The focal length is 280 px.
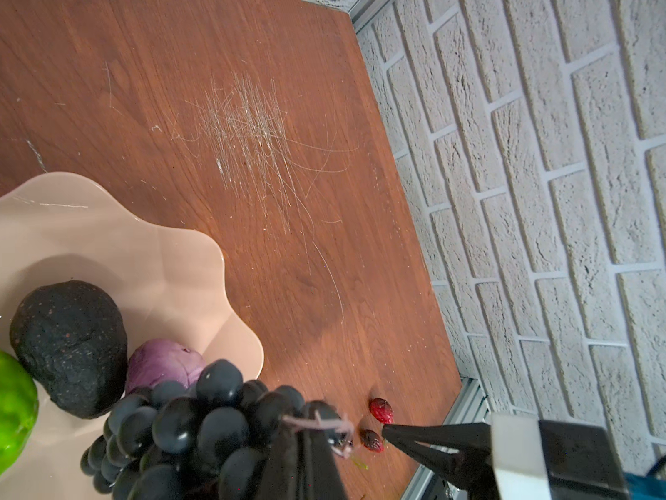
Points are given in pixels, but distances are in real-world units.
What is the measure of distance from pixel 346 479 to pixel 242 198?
366 millimetres

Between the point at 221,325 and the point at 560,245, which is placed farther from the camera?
the point at 560,245

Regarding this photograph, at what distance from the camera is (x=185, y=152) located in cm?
27.5

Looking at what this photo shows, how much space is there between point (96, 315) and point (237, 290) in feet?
0.447

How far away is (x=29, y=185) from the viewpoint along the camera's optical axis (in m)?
0.165

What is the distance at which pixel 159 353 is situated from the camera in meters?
0.177

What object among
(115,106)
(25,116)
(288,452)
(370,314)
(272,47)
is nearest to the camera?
(288,452)

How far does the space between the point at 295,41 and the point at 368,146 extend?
7.37 inches

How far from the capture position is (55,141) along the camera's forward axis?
0.668 ft

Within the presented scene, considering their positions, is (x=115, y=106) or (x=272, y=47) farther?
(x=272, y=47)

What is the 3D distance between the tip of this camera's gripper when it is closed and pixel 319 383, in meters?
0.290

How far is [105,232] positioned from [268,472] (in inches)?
8.98

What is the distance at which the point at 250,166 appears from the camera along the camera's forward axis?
327 millimetres

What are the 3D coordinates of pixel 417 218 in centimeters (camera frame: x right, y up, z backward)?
(17.4, 6.2, -62.1)

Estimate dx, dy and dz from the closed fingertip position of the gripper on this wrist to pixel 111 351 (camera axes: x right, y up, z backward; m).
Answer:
(-0.140, -0.011, -0.081)

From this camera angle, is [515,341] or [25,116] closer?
[25,116]

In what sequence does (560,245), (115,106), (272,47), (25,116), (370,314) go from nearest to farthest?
(25,116) → (115,106) → (272,47) → (370,314) → (560,245)

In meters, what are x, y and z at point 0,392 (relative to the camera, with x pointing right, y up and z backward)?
(-0.175, -0.070, -0.127)

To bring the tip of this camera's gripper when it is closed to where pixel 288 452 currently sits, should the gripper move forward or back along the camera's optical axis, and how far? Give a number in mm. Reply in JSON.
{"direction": "back", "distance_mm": 22}

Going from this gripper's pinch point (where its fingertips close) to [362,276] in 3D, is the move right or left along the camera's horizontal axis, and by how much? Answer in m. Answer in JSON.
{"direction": "right", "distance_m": 0.054}

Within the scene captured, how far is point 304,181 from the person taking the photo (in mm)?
385

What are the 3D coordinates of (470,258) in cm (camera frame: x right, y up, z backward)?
(26.7, -1.6, -59.0)

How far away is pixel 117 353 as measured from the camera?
0.177 m

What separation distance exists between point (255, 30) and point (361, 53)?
23.5 cm

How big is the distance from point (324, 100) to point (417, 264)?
326 millimetres

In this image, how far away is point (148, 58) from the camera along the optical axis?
0.262 meters

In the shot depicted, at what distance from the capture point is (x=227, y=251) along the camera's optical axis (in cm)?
29.4
